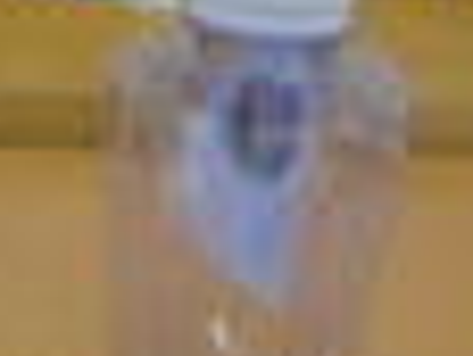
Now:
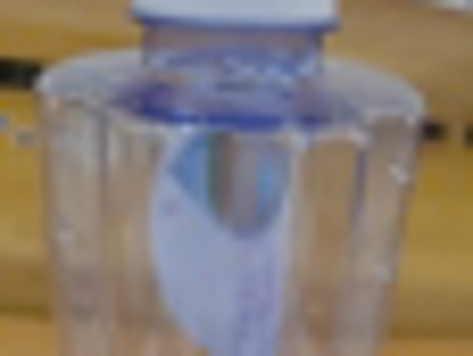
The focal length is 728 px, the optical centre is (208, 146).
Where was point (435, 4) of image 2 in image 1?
out of view
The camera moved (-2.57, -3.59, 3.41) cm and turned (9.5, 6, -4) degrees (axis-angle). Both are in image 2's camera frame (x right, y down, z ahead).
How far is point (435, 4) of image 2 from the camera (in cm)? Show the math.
In image 1: out of view, so can't triangulate
Estimated depth: about 98.5 cm
